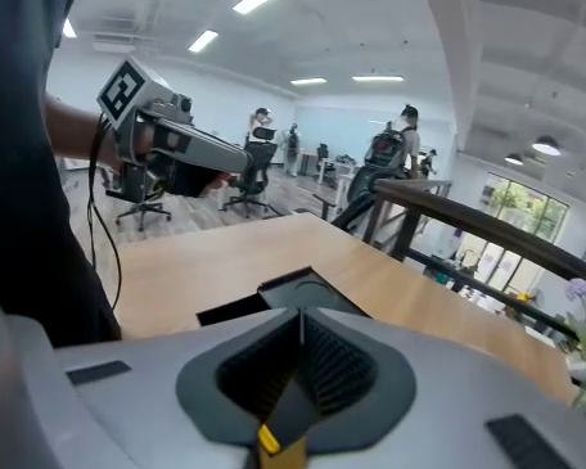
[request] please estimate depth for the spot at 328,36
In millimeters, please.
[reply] 3006 mm or so.
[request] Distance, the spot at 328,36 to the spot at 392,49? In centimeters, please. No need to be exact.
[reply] About 152 cm, straight-line.
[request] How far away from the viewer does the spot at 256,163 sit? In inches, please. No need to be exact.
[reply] The depth is 94 in.
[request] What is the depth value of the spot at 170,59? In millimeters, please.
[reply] About 3145 mm.
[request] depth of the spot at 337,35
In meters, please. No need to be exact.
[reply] The camera is 2.91 m from the spot at 337,35.
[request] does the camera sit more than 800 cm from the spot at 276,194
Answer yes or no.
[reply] No
